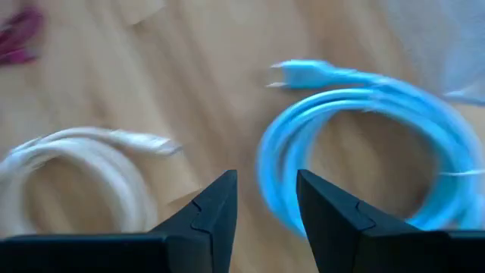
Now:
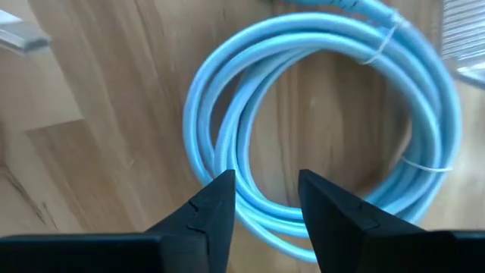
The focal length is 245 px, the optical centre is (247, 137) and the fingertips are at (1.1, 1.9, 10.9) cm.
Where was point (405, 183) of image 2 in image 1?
[446, 192]
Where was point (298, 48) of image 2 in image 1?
[322, 114]
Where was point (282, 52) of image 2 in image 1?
[313, 118]
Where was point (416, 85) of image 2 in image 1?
[417, 114]
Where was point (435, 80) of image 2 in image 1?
[430, 108]
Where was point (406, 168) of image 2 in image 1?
[442, 180]
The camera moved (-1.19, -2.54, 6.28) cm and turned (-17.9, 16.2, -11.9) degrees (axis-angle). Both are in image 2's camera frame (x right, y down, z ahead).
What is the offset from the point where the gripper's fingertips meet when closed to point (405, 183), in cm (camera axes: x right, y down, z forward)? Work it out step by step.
Match in image 1: (446, 192)
Lens distortion: small
Corrected for the turn = (446, 192) rotated by (17.9, -16.2, 11.9) degrees = (341, 138)
Disparity in x = 341 - 405 = -64 px
Pixels from centre = 341 - 247 = 94 px
Depth = (focal length * move right - pixels from centre * move ahead) / disparity = (245 * (-1.19) - 94 * 6.28) / (-64) = (-291.55 - 590.32) / (-64) = -881.87 / (-64) = 13.8 cm
Right of the camera = (x - centre x) * depth / focal length = (405 - 247) * 13.8 / 245 = 8.9 cm
Down from the camera = (y - centre y) * depth / focal length = (183 - 137) * 13.8 / 245 = 2.6 cm
From the fingertips = (right, down, depth) - fingertips = (8.9, 2.6, 13.8) - (1.1, 1.9, 10.9) = (7.8, 0.7, 2.9) cm
Would the fingertips close on that exact spot? no
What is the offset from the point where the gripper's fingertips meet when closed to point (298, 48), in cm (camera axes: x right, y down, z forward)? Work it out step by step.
Match in image 1: (322, 114)
Lens distortion: small
Corrected for the turn = (322, 114) rotated by (17.9, -16.2, 11.9) degrees = (264, 45)
Disparity in x = 264 - 298 = -34 px
Pixels from centre = 264 - 247 = 17 px
Depth = (focal length * move right - pixels from centre * move ahead) / disparity = (245 * (-1.19) - 17 * 6.28) / (-34) = (-291.55 - 106.76) / (-34) = -398.31 / (-34) = 11.7 cm
Right of the camera = (x - centre x) * depth / focal length = (298 - 247) * 11.7 / 245 = 2.4 cm
Down from the camera = (y - centre y) * depth / focal length = (48 - 137) * 11.7 / 245 = -4.3 cm
From the fingertips = (right, down, depth) - fingertips = (2.4, -4.3, 11.7) - (1.1, 1.9, 10.9) = (1.3, -6.2, 0.8) cm
Would the fingertips close on that exact spot? no
